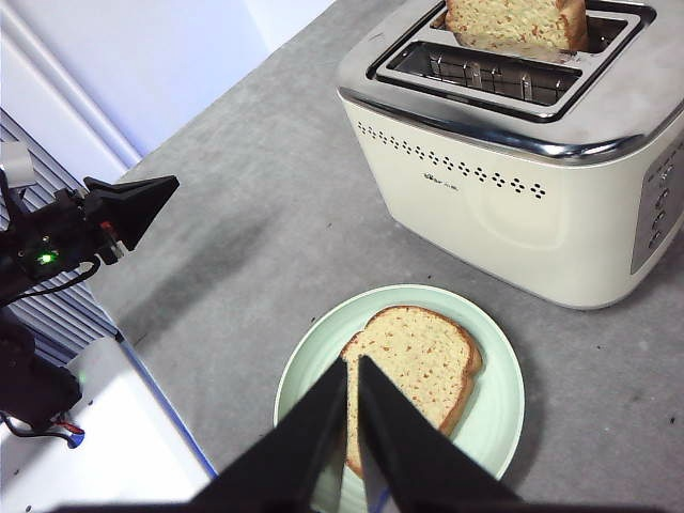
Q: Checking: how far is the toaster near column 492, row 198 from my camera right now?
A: About 12.8 inches
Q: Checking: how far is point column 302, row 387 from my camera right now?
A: About 17.0 inches
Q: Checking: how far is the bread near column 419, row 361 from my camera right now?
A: About 15.4 inches
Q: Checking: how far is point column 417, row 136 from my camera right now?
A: About 13.2 inches
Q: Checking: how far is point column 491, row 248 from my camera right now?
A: About 15.0 inches
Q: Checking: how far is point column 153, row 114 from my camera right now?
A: About 56.7 inches
